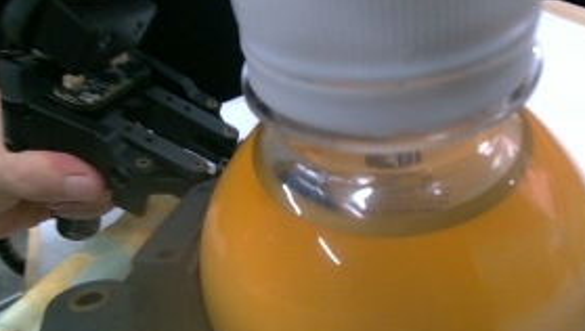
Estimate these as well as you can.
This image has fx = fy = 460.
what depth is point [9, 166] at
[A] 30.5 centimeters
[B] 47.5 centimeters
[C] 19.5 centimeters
C
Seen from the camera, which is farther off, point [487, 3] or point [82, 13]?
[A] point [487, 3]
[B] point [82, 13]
B
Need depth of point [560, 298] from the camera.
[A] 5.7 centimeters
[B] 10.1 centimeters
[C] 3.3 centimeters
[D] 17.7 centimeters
A
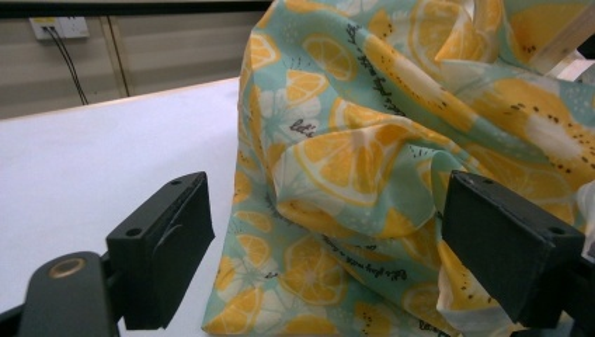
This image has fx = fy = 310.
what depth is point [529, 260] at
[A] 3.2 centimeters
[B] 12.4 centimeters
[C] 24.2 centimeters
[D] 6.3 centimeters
D
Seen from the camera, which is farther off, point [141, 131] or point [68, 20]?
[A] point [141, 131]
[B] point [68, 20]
B
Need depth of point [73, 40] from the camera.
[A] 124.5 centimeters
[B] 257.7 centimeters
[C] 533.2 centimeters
A
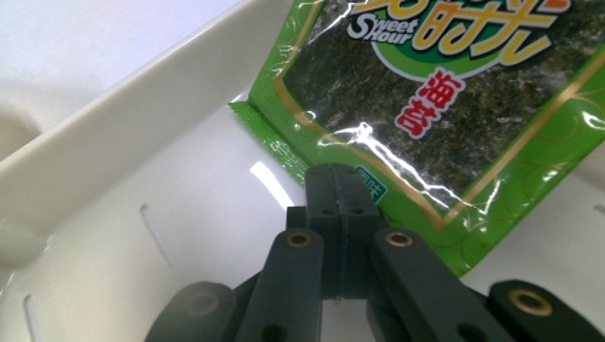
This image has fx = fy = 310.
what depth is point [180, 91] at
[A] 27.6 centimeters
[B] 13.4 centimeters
B
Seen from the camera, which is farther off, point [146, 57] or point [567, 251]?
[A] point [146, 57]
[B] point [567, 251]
A
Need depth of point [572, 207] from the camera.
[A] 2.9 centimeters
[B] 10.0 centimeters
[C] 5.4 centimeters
B
